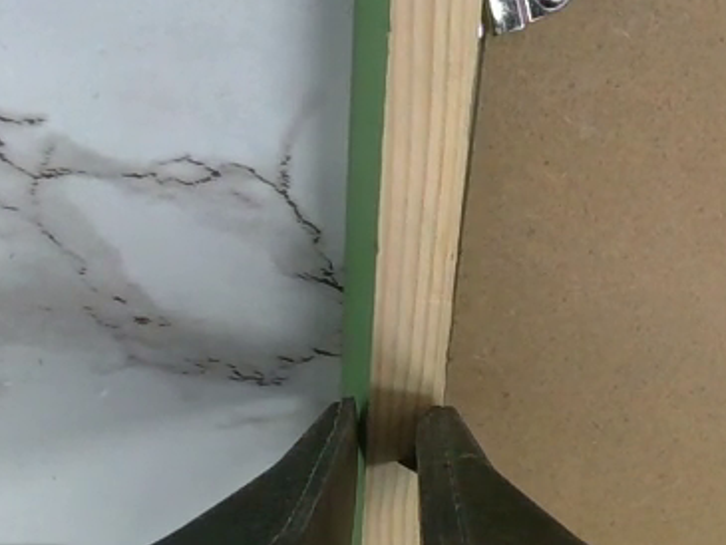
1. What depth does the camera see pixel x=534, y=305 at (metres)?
0.171
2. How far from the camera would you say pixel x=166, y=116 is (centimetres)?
13.6
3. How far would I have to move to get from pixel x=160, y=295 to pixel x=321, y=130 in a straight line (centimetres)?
4.2
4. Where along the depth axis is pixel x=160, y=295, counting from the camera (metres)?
0.146
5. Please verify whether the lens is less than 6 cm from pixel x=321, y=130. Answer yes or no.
no
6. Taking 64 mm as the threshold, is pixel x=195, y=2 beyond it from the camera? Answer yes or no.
yes
